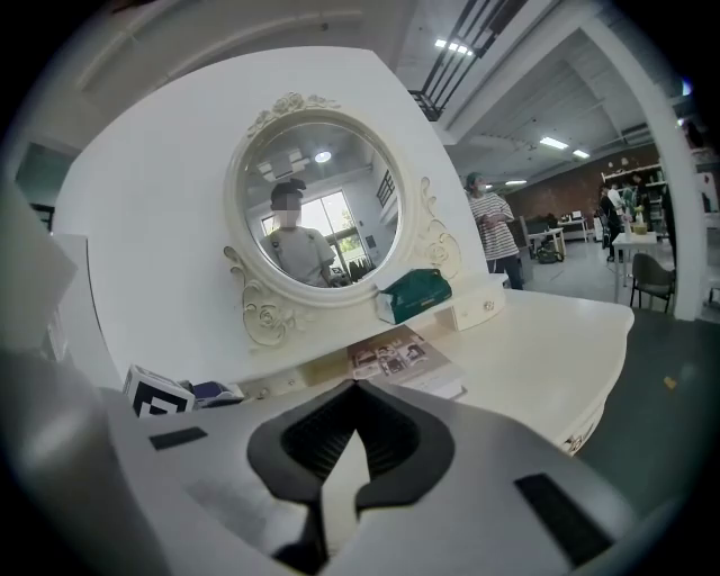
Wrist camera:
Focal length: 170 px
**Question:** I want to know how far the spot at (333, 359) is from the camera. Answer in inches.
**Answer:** 18

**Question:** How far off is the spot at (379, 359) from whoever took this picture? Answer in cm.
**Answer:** 32

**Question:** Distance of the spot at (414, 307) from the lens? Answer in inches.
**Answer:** 13

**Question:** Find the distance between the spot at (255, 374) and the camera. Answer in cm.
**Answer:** 30

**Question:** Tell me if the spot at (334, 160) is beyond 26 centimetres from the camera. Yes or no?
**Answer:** Yes

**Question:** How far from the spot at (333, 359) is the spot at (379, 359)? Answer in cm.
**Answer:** 18

